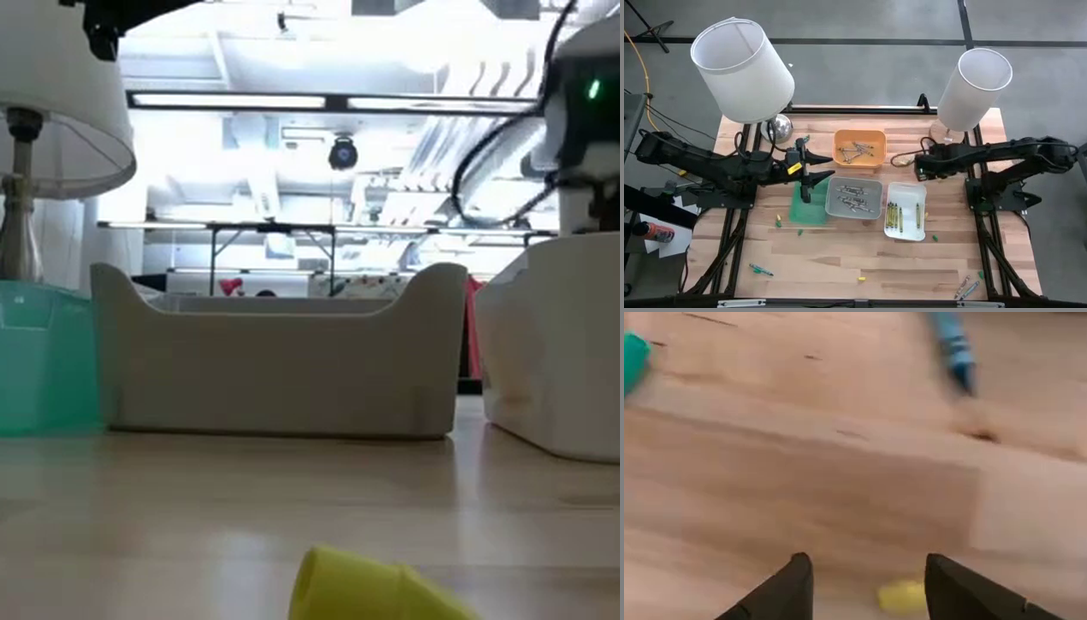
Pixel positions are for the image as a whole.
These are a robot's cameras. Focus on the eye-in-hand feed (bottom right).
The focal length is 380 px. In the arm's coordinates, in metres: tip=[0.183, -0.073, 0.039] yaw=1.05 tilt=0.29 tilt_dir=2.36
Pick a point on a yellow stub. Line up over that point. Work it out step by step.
Yellow stub: at (900, 595)
Where the gripper would land: (855, 538)
Gap right in the picture ≈ 0.020 m
Gap up in the picture ≈ -0.024 m
Picture right, in the arm's axes = (cos(yaw), sin(yaw)) = (cos(1.05), sin(1.05)) = (0.498, 0.867)
Picture up, in the arm's axes = (-sin(yaw), cos(yaw)) = (-0.867, 0.498)
Move = gap right * picture right + gap up * picture up = 0.020 * (0.498, 0.867) + (-0.024) * (-0.867, 0.498) = (0.031, 0.005) m
New position = tip + move = (0.183, -0.073) + (0.031, 0.005) = (0.214, -0.068) m
Length of the move = sqrt(0.031^2 + 0.005^2) = 0.031 m
Lined up before the move (within 0.02 m)? 0.031 >= 0.02, so no
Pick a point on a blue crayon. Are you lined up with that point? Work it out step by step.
Blue crayon: at (947, 337)
Where the gripper would land: (855, 538)
Gap right in the picture ≈ 0.037 m
Gap up in the picture ≈ 0.082 m
Picture right, in the arm's axes = (cos(yaw), sin(yaw)) = (cos(1.05), sin(1.05)) = (0.498, 0.867)
Picture up, in the arm's axes = (-sin(yaw), cos(yaw)) = (-0.867, 0.498)
Move = gap right * picture right + gap up * picture up = 0.037 * (0.498, 0.867) + 0.082 * (-0.867, 0.498) = (-0.053, 0.073) m
New position = tip + move = (0.183, -0.073) + (-0.053, 0.073) = (0.130, 0.000) m
Length of the move = sqrt((-0.053)^2 + 0.073^2) = 0.090 m
Lined up (within 0.02 m)? 0.090 >= 0.02, so no
